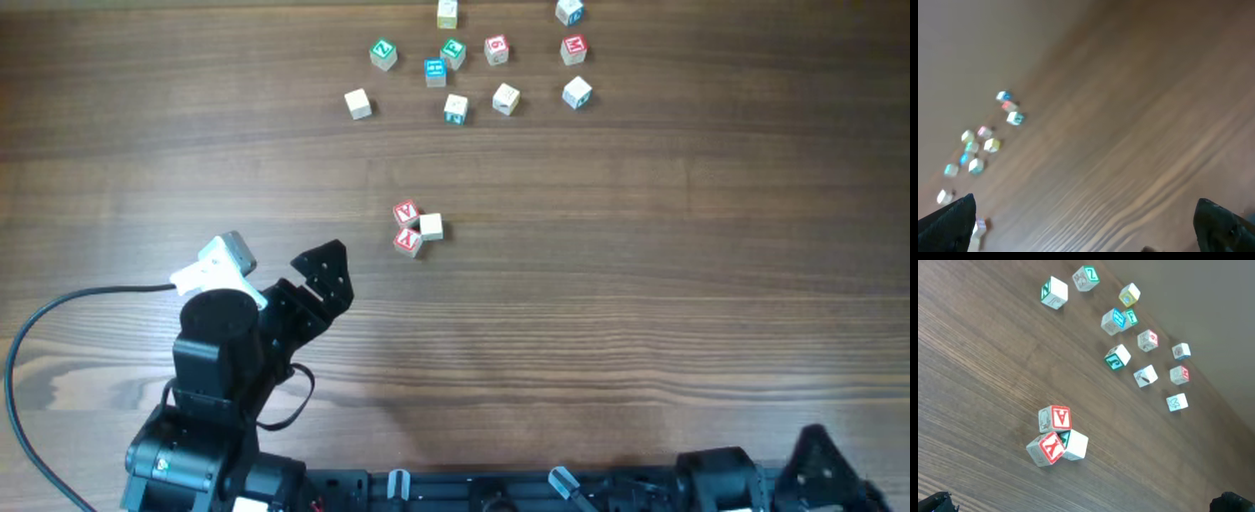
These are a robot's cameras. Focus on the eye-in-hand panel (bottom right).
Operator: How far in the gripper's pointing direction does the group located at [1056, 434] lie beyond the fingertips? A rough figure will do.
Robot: around 8 inches
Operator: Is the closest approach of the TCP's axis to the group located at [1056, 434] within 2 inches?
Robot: nope
